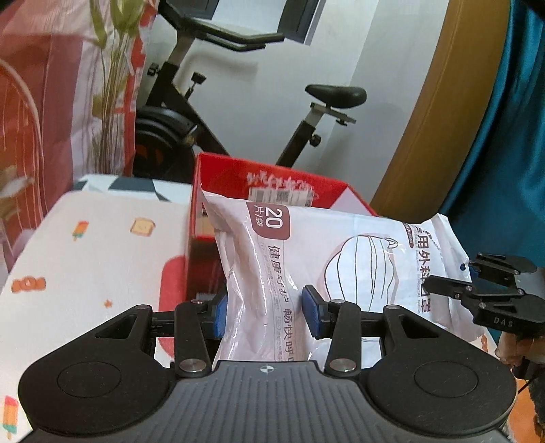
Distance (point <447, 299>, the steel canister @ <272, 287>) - No steel canister visible.
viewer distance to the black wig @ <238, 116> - Black wig not found.
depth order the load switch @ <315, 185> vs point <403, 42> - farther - Load switch not found.
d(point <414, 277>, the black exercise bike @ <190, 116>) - 90.7 cm.
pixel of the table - <95, 259>
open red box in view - Yes.
